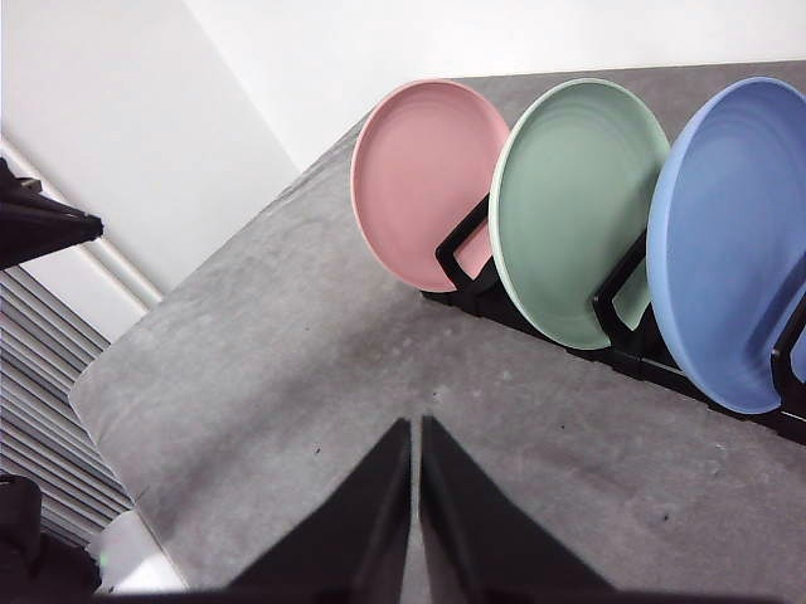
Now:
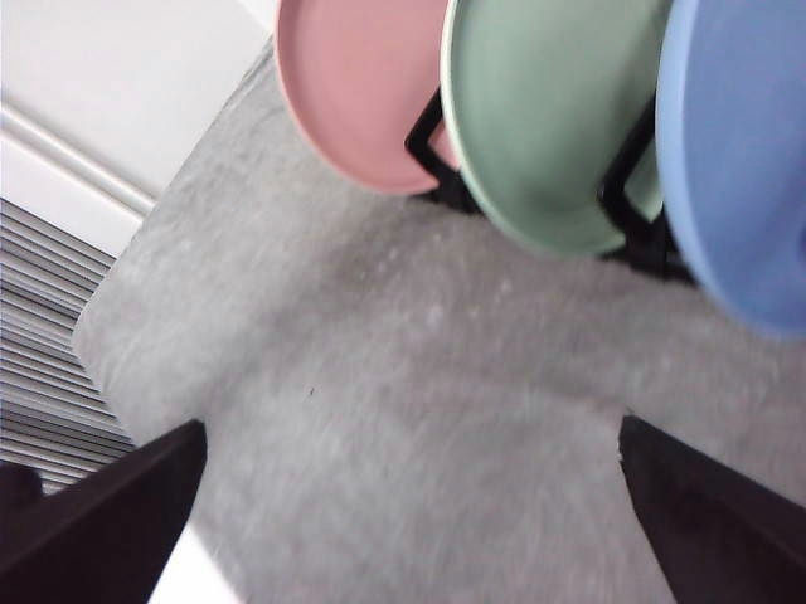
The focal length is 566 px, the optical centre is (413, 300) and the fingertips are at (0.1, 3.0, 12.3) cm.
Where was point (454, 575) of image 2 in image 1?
out of view
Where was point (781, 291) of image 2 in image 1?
[732, 381]
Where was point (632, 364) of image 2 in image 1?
[611, 442]
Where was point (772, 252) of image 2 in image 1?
[726, 353]
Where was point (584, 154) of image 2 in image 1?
[583, 274]
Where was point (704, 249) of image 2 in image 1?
[683, 342]
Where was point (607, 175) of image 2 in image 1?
[600, 290]
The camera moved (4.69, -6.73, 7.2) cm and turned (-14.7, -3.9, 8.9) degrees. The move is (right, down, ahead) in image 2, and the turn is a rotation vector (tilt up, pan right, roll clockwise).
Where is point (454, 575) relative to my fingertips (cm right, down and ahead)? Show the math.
Match in image 1: out of view, so can't triangulate
Depth by eye: about 34.0 cm
Right of the camera = (x - centre x) * depth / focal length = (454 - 413) * 34.0 / 566 = 2.5 cm
Down from the camera = (y - centre y) * depth / focal length = (575 - 300) * 34.0 / 566 = 16.5 cm
Offset = (right, down, depth) - fingertips = (2.5, 16.5, 34.0) - (0.1, 3.0, 12.3) = (2.4, 13.5, 21.7) cm
Between the fingers? no
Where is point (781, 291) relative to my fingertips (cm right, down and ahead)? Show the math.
Match in image 1: (732, 381)
Lens distortion: small
With the camera's turn undone = (732, 381) rotated by (14.7, 3.9, -8.9) degrees = (785, 180)
Parallax in y = 180 - 291 = -111 px
Pixels from centre = 180 - 300 = -120 px
Depth = (focal length * move down - pixels from centre * move ahead) / parallax = (566 * (-6.73) - (-120) * 7.2) / (-111) = (-3809.18 - (-864)) / (-111) = -2945.18 / (-111) = 26.5 cm
Right of the camera = (x - centre x) * depth / focal length = (781 - 413) * 26.5 / 566 = 17.2 cm
Down from the camera = (y - centre y) * depth / focal length = (291 - 300) * 26.5 / 566 = -0.4 cm
Offset = (right, down, depth) - fingertips = (17.2, -0.4, 26.5) - (0.1, 3.0, 12.3) = (17.1, -3.4, 14.2) cm
Between the fingers? no
